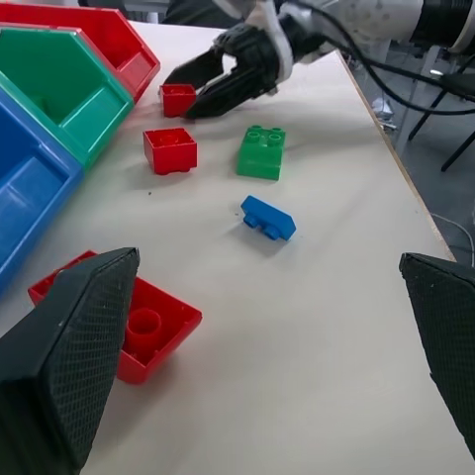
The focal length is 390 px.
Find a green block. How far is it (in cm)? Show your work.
Position in the image: (261, 145)
Edges: (240, 148), (281, 154)
Size in pixels = √((281 - 240)² + (154 - 148)²) = 41 px
Real size ≈ 3.0 cm
Distance = focal length · real size / size in pixels = 390 · 3.0 / 41 = 28.5 cm
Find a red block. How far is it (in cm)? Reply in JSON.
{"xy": [169, 147], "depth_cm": 26.8}
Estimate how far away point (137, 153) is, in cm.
30.0
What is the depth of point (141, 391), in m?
0.143
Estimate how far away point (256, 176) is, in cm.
28.2
